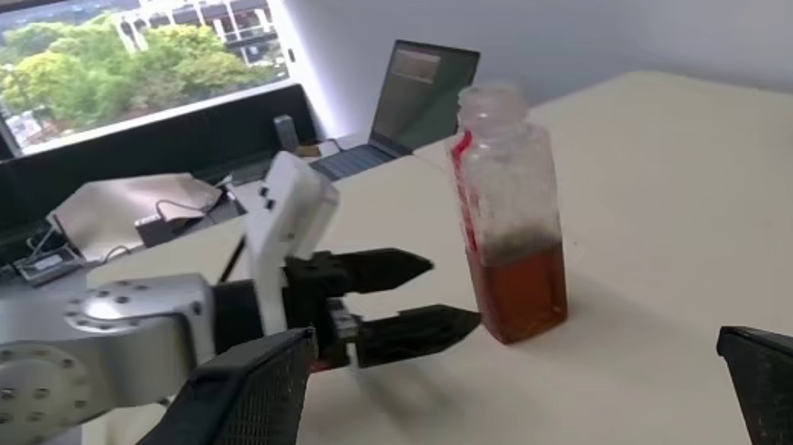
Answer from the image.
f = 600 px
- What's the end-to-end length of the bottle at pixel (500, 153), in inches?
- 6.1 inches
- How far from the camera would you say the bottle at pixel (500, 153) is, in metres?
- 0.327 metres
